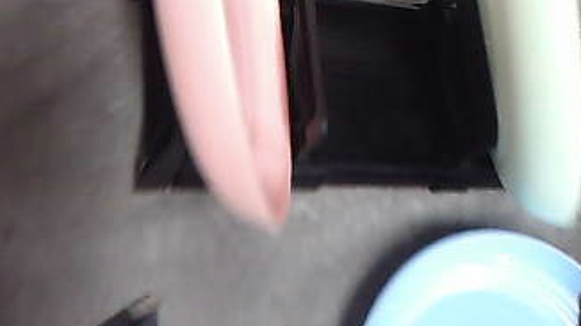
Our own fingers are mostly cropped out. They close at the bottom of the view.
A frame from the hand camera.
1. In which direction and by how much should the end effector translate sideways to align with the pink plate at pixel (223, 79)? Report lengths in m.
left by 0.050
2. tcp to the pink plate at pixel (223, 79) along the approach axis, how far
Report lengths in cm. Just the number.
15.3
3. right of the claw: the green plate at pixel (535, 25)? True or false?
True
